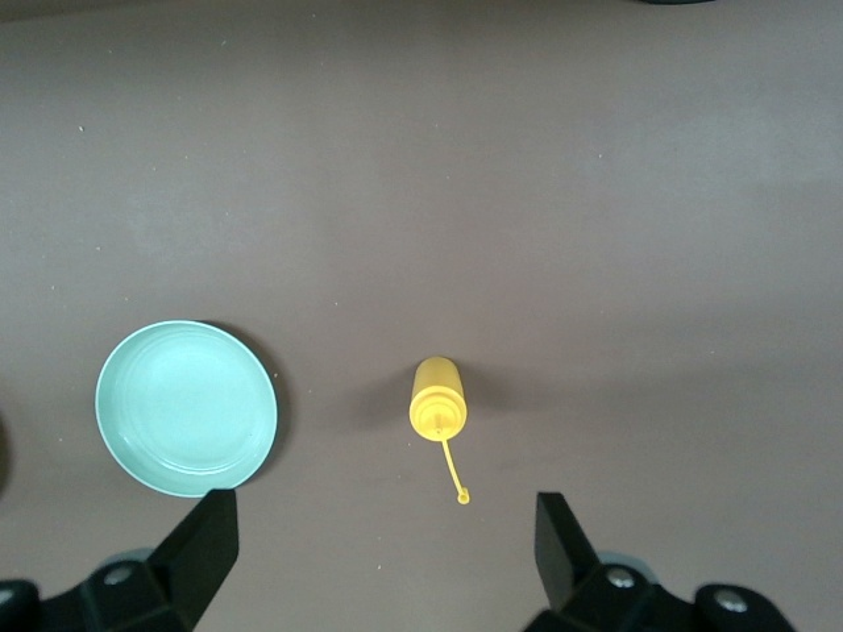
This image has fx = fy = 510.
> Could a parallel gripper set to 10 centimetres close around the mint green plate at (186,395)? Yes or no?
no
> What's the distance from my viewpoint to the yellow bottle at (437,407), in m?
approximately 0.412 metres
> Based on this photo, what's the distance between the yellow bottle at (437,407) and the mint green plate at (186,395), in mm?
approximately 315 millimetres
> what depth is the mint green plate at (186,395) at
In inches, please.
approximately 22.2 inches
